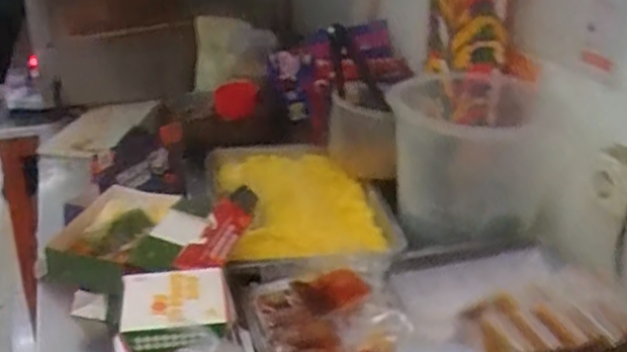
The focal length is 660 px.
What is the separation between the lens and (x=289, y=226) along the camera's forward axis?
1.062 meters

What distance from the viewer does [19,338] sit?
2.228 metres

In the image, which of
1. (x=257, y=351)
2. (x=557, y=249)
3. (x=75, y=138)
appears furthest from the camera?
(x=75, y=138)

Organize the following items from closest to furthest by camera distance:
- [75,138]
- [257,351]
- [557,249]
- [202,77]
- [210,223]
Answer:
[257,351] → [210,223] → [557,249] → [75,138] → [202,77]

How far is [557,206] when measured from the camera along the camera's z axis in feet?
3.394

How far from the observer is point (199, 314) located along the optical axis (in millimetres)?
707

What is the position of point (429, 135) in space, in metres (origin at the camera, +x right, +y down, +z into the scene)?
(0.185, -0.065, 1.053)

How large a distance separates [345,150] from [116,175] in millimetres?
400

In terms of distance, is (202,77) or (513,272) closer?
(513,272)

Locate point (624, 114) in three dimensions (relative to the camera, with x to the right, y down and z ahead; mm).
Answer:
(453, -89, 961)

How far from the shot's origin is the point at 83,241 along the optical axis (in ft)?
2.976

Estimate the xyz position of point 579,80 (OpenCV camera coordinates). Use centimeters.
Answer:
(40.4, -14.5, 100.1)

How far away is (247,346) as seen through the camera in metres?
0.769

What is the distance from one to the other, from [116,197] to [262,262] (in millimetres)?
241

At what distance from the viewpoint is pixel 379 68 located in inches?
60.72

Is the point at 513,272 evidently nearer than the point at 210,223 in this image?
No

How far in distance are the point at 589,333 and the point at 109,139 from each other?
104.8cm

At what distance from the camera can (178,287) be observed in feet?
2.452

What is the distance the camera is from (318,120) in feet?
5.035

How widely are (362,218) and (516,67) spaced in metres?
0.374

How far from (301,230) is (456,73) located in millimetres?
397

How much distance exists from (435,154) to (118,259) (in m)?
0.509
